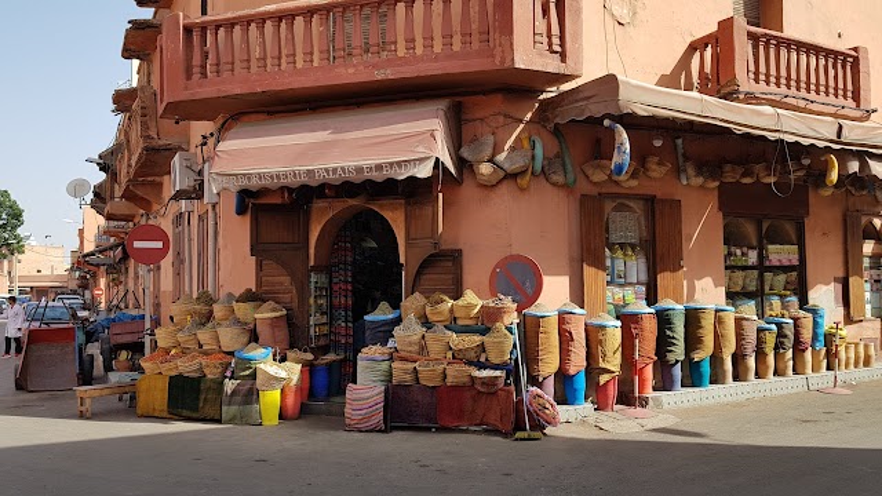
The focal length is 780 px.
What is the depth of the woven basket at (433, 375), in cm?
868.8
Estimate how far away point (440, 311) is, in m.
9.242
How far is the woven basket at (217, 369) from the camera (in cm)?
959.4
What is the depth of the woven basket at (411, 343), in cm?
887.5
